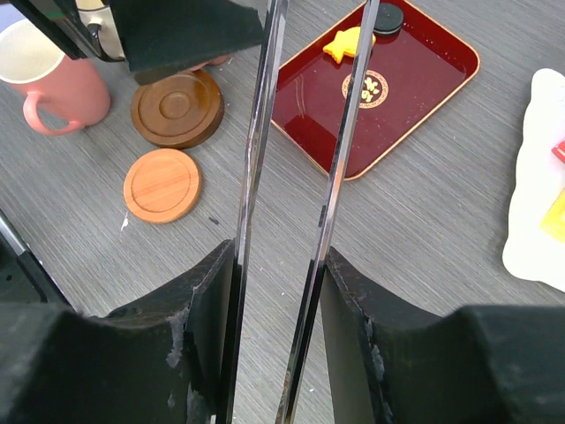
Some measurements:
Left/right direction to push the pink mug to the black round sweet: right.
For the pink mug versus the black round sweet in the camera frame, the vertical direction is down.
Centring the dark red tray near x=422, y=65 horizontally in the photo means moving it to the left.
